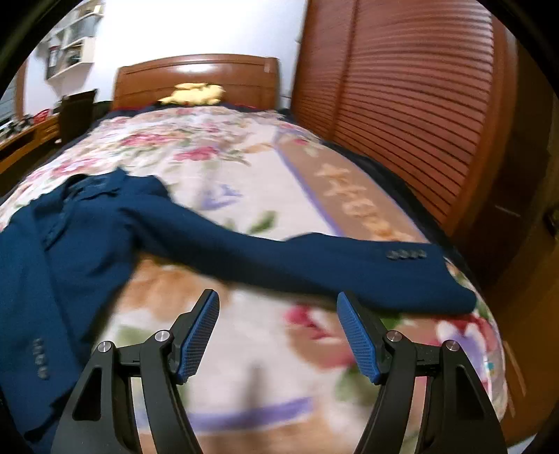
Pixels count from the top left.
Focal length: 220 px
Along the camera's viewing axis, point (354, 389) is 11.4 cm out.
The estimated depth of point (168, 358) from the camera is 6.2 cm.
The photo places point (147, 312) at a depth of 14.8 cm.
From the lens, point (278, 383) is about 11.8 cm away.
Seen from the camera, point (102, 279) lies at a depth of 15.1 cm.
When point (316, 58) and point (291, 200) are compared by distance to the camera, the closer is point (291, 200).
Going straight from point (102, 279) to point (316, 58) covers 136.6 cm.
